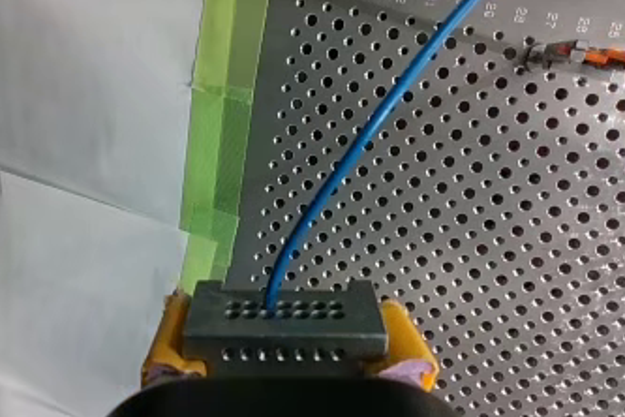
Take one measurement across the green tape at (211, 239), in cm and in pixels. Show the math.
Physical size ~ 4.5 cm
Edges: (191, 138), (245, 146)
Size in pixels = sqrt((245 - 191)**2 + (146 - 138)**2) = 55 px
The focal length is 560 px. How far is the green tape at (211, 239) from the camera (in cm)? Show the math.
Distance from the camera = focal length * physical size / size in pixels = 560 * 4.5 / 55 = 45.8 cm
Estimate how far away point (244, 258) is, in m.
0.481
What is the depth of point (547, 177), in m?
0.405
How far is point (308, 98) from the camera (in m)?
0.430
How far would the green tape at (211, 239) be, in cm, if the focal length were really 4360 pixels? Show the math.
Distance from the camera = focal length * physical size / size in pixels = 4360 * 4.5 / 55 = 356.7 cm
